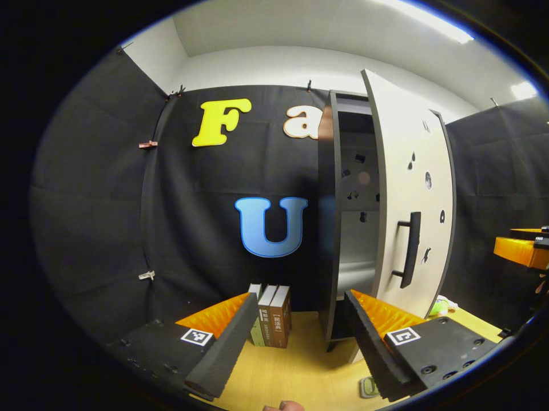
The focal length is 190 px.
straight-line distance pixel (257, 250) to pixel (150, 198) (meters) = 0.583
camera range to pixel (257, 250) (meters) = 0.809
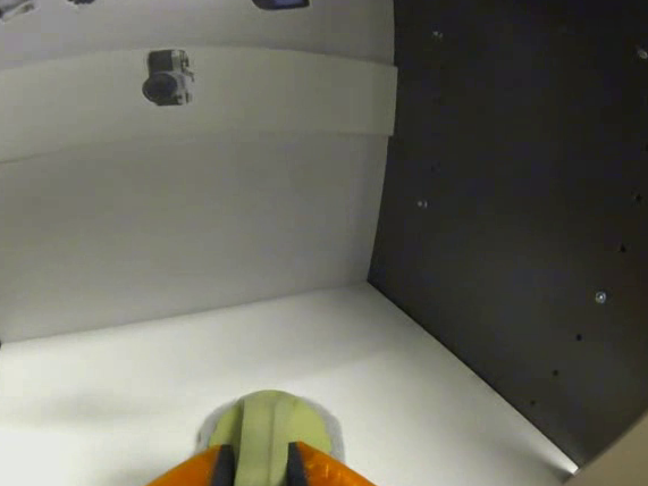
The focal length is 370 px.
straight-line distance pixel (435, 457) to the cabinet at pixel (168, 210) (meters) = 0.260
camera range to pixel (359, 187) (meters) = 0.323
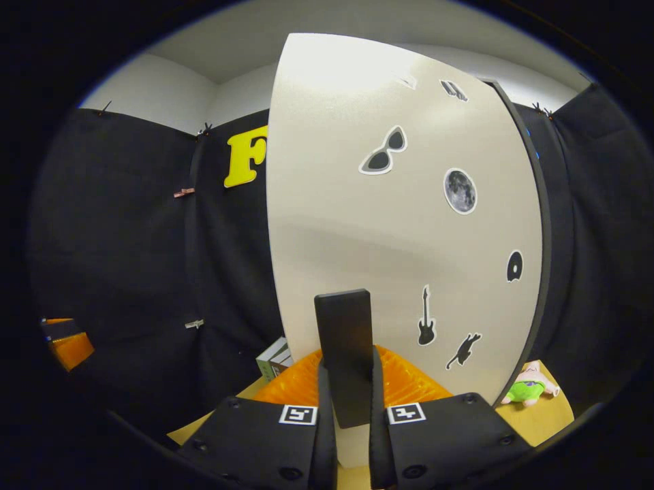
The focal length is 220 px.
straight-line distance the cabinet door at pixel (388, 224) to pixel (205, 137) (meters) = 1.029
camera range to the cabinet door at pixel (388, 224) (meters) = 0.150
